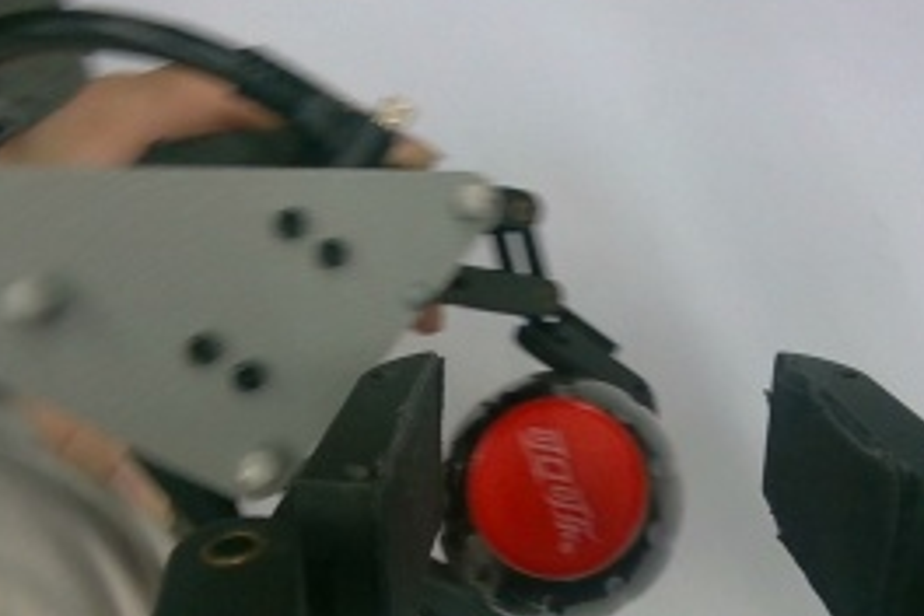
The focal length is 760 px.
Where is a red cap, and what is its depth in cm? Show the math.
Position in the image: (558, 467)
Edge pixels: (492, 424), (621, 553)
Apparent size = √((621 - 492)² + (553 - 424)²) = 182 px
Real size ≈ 3.4 cm
Distance = focal length × real size / apparent size = 760 × 3.4 / 182 = 14.2 cm
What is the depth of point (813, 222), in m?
0.336
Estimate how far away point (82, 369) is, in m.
0.117
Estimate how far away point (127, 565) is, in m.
0.336
